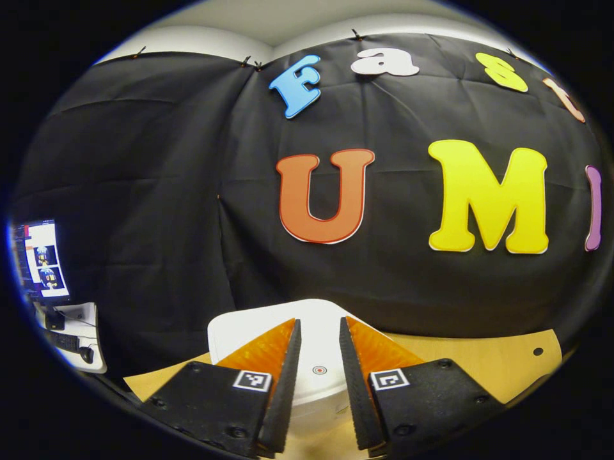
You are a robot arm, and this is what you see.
the depth at pixel (356, 382)?

0.060 m

Depth of pixel (382, 253) from the viewer?

0.479 m

Between pixel (319, 231) and pixel (275, 283), which is further from where the shot was taken?

pixel (275, 283)

If I'm looking through this camera, how far away is pixel (249, 198)?

0.679 m

What's the as-the-crow-flies distance from pixel (316, 88) to pixel (275, 283)?

0.787 m

